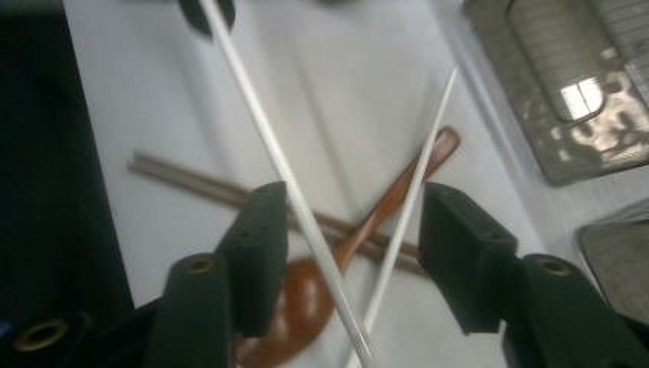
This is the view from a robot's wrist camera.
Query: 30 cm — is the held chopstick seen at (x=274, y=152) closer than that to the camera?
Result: yes
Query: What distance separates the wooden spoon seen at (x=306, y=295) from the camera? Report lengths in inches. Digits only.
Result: 6.7
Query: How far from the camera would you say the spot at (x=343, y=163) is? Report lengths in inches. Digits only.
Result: 8.2
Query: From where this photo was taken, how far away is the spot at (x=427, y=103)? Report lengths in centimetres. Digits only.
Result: 22.5
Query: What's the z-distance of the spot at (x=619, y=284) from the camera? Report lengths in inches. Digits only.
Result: 7.7
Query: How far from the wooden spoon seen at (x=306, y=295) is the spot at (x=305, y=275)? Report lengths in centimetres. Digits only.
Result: 1.0
